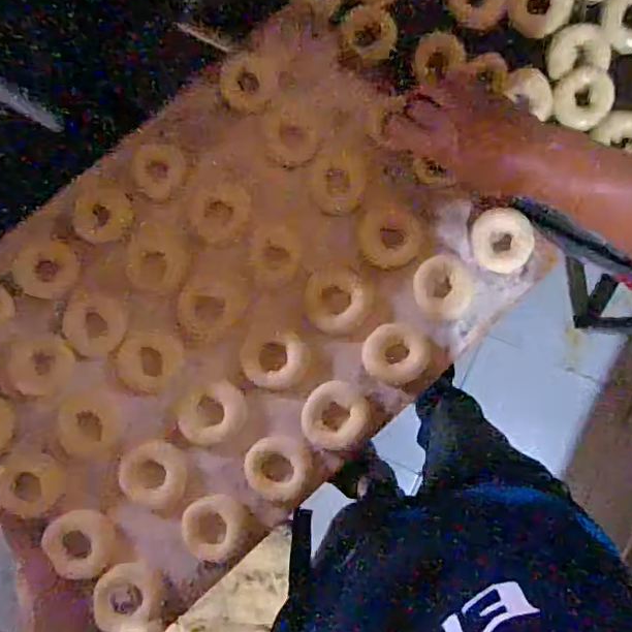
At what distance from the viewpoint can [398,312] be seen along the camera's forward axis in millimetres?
619

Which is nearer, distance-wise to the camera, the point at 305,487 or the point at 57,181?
the point at 305,487

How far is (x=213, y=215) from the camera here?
64.8 cm

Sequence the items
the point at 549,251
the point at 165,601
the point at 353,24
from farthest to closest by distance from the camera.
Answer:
the point at 353,24 > the point at 549,251 > the point at 165,601

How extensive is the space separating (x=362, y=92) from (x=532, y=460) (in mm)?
422

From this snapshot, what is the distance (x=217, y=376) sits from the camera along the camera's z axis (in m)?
0.61

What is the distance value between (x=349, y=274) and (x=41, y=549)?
413 millimetres

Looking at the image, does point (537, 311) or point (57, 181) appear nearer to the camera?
point (537, 311)

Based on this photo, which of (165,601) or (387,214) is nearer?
(165,601)

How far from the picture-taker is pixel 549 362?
0.60 meters

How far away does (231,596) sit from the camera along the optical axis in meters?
1.44

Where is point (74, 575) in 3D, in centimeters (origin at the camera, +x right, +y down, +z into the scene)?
(-23.6, 25.5, 56.8)

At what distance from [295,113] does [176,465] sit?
0.40m

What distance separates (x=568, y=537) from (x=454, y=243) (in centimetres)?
30.6

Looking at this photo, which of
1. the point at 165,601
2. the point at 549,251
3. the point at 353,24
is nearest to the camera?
the point at 165,601

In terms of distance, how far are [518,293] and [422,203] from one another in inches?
5.42

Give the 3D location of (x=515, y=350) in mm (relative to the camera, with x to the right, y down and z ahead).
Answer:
(204, 37, 611)

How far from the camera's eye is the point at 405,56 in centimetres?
75.9

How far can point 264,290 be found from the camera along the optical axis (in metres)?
0.63

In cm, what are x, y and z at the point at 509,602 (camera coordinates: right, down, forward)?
(11.1, 16.5, 33.4)

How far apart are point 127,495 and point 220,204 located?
31.8cm

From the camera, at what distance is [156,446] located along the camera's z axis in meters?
0.60

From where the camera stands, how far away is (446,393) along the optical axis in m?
0.61
